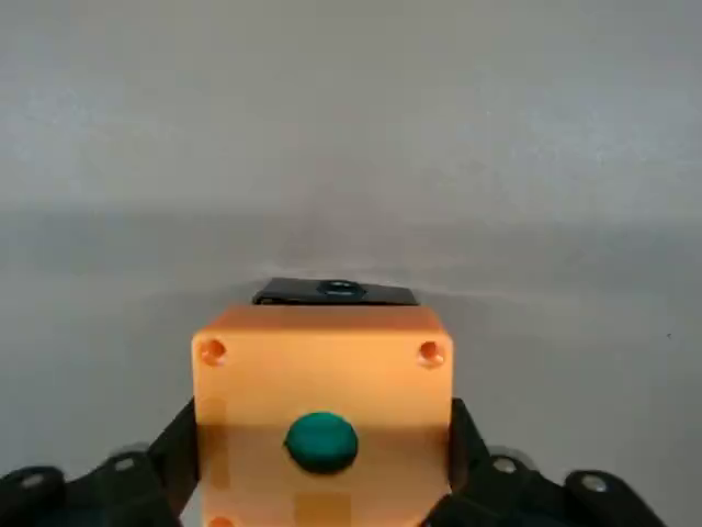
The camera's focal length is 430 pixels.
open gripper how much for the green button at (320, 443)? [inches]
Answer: It's about 0.9 inches across.
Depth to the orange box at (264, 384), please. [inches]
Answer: About 4.9 inches.
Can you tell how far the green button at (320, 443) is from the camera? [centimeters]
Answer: Somewhere near 12.6 centimeters.
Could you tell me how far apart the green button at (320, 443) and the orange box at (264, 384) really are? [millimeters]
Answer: I'd say 24 millimeters.
